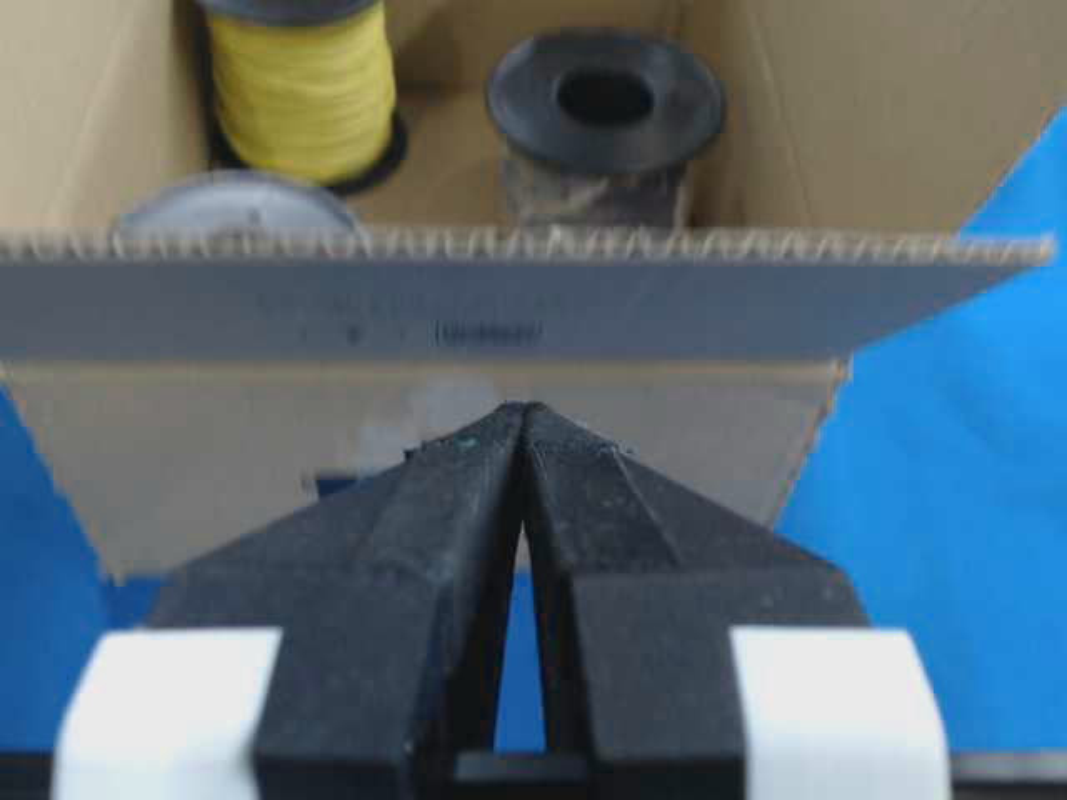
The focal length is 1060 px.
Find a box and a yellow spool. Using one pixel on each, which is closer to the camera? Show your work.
Box: pixel (187, 379), depth ~ 25.8 cm
Yellow spool: pixel (305, 95), depth ~ 39.4 cm
Compare the depths: 25.8 < 39.4
Answer: box
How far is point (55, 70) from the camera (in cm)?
29.2
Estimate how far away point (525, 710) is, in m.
0.308
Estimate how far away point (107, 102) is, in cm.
32.9
